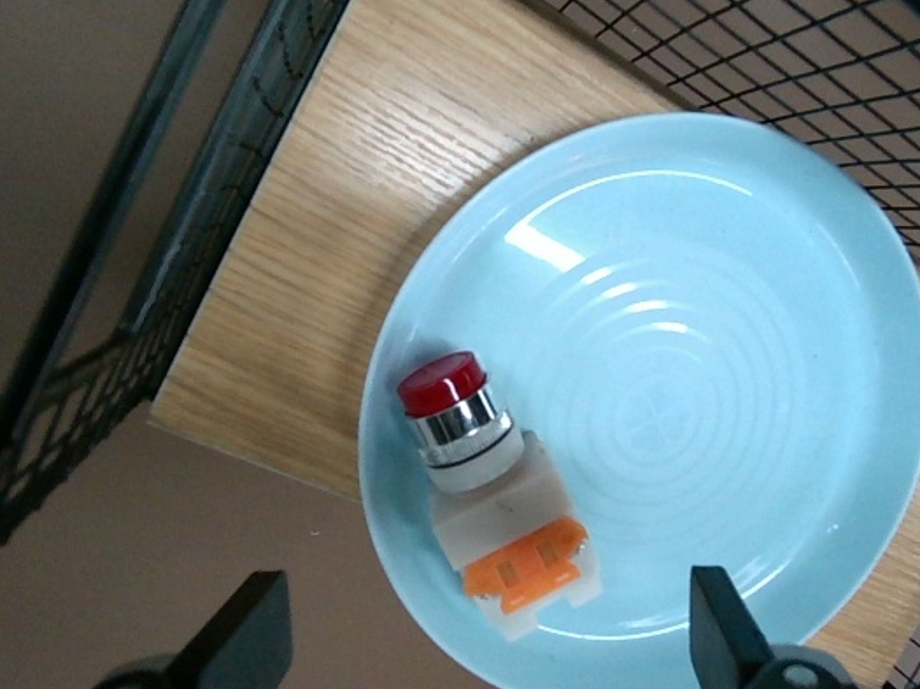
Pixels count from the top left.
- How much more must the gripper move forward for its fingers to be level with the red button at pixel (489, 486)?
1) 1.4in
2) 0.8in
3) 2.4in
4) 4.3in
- 2
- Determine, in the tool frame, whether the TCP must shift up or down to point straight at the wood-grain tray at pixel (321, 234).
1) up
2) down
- 1
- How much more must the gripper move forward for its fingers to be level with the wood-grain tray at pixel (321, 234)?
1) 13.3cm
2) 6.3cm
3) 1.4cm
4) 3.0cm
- 4
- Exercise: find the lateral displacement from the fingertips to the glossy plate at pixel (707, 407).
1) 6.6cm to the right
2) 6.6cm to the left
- 1
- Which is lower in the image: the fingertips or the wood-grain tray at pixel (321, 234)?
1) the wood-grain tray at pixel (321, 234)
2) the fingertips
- 2
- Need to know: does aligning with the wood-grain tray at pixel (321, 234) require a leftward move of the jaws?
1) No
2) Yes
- 2
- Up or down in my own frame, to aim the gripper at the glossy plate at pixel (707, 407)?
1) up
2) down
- 1
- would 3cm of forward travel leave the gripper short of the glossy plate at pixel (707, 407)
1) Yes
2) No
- 1
